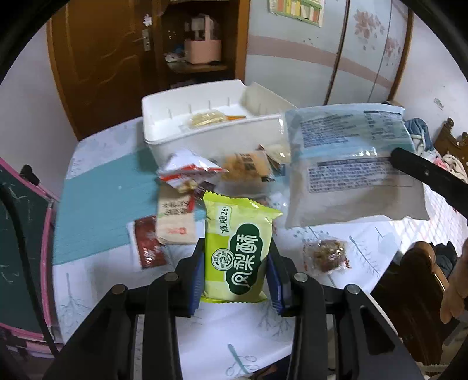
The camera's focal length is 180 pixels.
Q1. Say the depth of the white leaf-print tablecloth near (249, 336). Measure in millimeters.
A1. It's roughly 172 millimeters from the lens.

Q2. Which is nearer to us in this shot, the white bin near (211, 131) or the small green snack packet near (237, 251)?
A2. It's the small green snack packet.

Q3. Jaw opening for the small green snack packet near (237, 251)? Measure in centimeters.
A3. Somewhere near 4 centimeters.

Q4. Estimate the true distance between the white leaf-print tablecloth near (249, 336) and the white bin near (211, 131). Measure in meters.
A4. Roughly 0.30 meters in a straight line.

